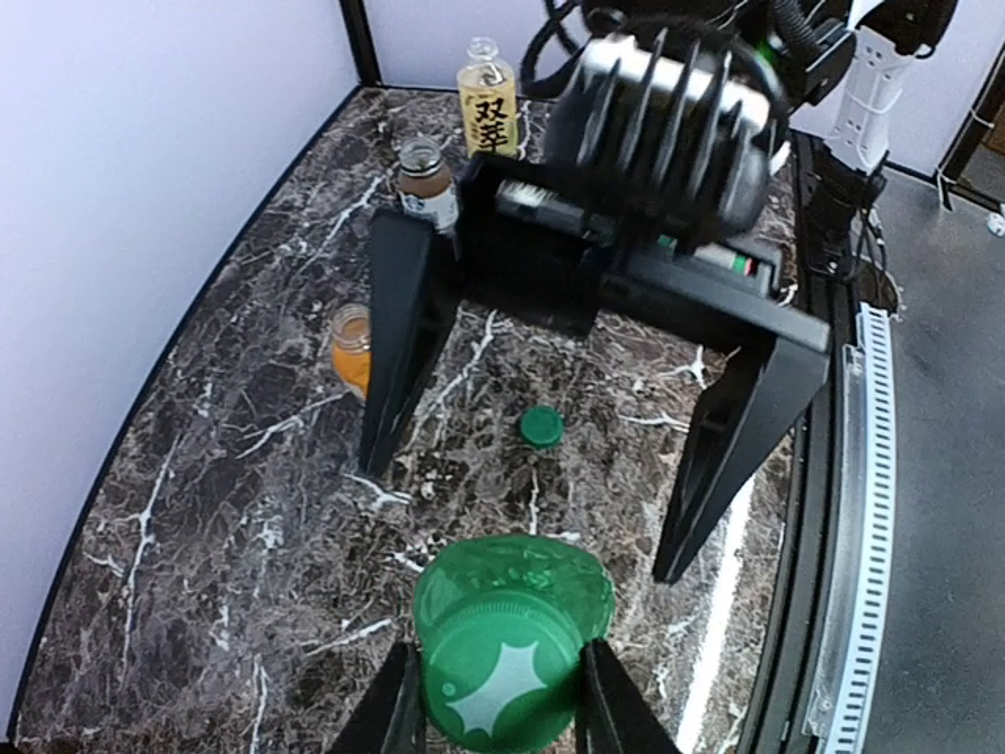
I'm curious how wide the green cap at 542,428 is.
39 mm.

Say which is more distant from the camera: the green bottle or the green cap at 542,428.
The green cap.

